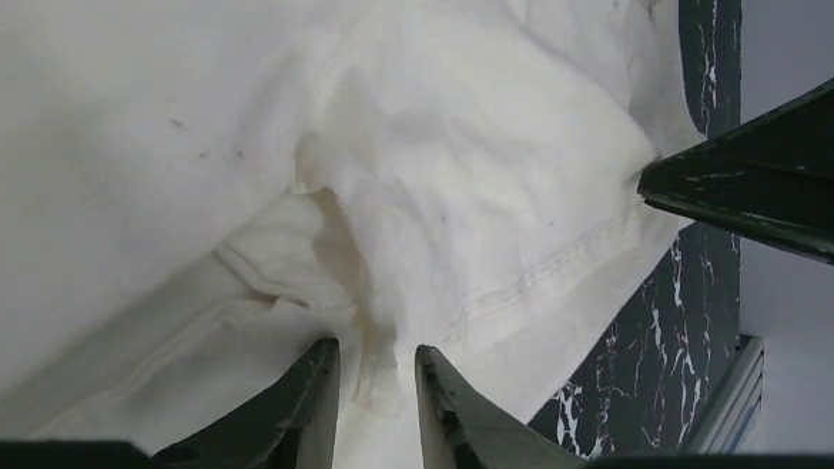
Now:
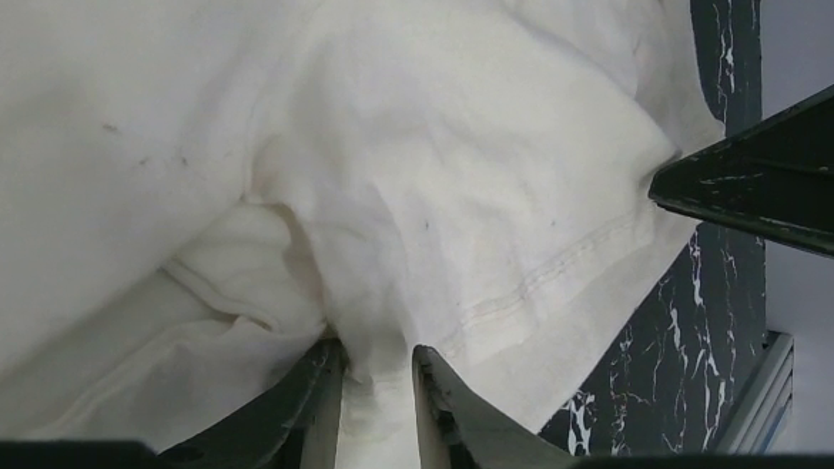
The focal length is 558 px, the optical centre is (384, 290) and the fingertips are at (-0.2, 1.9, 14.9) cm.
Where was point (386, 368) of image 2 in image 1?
[403, 349]
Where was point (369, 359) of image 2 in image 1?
[391, 341]
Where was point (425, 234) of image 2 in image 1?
[441, 227]
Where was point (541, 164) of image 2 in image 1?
[542, 169]
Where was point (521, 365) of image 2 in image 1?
[517, 355]
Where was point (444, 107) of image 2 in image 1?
[459, 113]
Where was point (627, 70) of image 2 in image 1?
[622, 85]
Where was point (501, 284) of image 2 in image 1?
[502, 278]
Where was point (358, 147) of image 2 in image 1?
[386, 145]
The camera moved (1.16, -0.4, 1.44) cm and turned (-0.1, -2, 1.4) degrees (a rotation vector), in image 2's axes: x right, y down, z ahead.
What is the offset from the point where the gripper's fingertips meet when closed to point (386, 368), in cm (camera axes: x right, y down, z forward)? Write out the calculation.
Same point in image 1: (403, 349)
Lens distortion: small
Corrected for the turn = (403, 349) rotated by (0.1, 2, -1.4) degrees = (424, 347)
Shift in x = 424 - 386 = 38 px
Pixels from centre = 424 - 384 = 40 px
Depth = (focal length * move right - pixels from centre * move ahead) / shift = (558 * 1.16 - 40 * 1.44) / 38 = (647.28 - 57.6) / 38 = 589.68 / 38 = 15.5 cm
Right of the camera = (x - centre x) * depth / focal length = (386 - 384) * 15.5 / 558 = 0.1 cm
Down from the camera = (y - centre y) * depth / focal length = (368 - 290) * 15.5 / 558 = 2.2 cm
Offset = (right, down, depth) - fingertips = (0.1, 2.2, 15.5) - (-0.2, 1.9, 14.9) = (0.3, 0.3, 0.6) cm
Would the fingertips close on that exact spot? yes
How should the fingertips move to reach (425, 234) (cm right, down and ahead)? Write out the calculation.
Same point in image 1: (441, 227)
Lens distortion: small
Corrected for the turn = (441, 227) rotated by (0.1, 2, -1.4) degrees = (459, 224)
Shift in x = 459 - 425 = 34 px
Pixels from centre = 459 - 384 = 75 px
Depth = (focal length * move right - pixels from centre * move ahead) / shift = (558 * 1.16 - 75 * 1.44) / 34 = (647.28 - 108) / 34 = 539.28 / 34 = 15.9 cm
Right of the camera = (x - centre x) * depth / focal length = (425 - 384) * 15.9 / 558 = 1.2 cm
Down from the camera = (y - centre y) * depth / focal length = (234 - 290) * 15.9 / 558 = -1.6 cm
Offset = (right, down, depth) - fingertips = (1.2, -1.6, 15.9) - (-0.2, 1.9, 14.9) = (1.4, -3.5, 1.0) cm
Would the fingertips close on that exact spot? no
